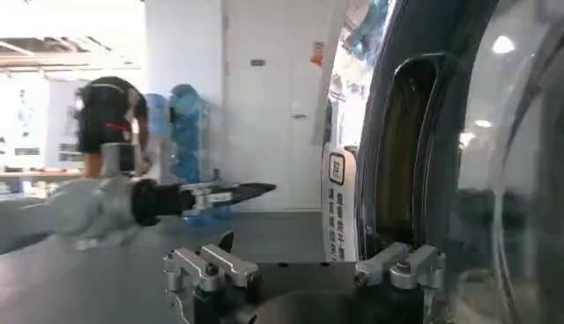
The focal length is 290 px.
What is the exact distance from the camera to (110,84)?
162.5cm

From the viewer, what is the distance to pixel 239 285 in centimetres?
14.0

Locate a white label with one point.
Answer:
(338, 202)

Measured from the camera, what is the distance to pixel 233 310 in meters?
0.13
